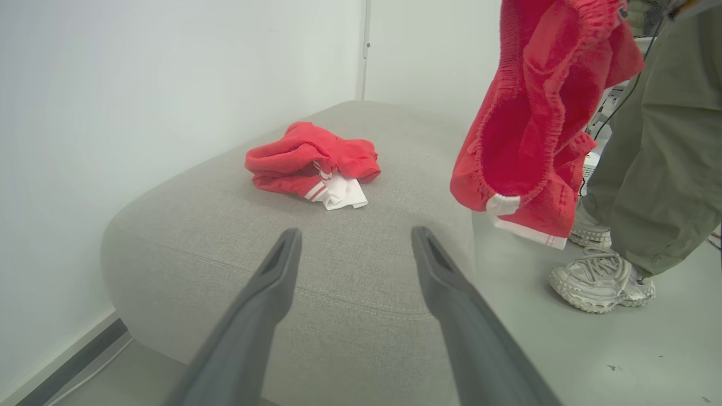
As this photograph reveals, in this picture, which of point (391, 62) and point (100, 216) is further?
point (391, 62)

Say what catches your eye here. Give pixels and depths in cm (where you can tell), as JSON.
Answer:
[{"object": "garment", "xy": [536, 129]}, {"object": "seat", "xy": [350, 270], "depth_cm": 31.6}]

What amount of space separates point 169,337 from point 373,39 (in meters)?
1.629

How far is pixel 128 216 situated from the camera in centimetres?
39.6

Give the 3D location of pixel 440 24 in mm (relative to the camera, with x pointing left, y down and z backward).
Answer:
(-378, -942, -1343)

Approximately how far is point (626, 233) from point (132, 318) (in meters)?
1.030

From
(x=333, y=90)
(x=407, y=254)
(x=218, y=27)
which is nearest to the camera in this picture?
(x=407, y=254)

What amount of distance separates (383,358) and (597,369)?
599 mm

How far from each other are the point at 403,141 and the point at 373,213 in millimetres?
322

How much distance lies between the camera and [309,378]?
1.091 feet

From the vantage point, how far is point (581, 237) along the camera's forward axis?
92.9 cm

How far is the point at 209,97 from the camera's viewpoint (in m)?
0.680

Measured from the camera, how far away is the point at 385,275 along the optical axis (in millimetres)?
314

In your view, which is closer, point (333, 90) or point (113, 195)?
point (113, 195)

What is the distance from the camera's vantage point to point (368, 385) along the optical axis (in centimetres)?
30.6

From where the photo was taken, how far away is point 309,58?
1.073 meters

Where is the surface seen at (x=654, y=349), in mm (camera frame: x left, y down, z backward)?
(-686, 324, -612)

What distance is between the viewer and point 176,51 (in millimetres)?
562
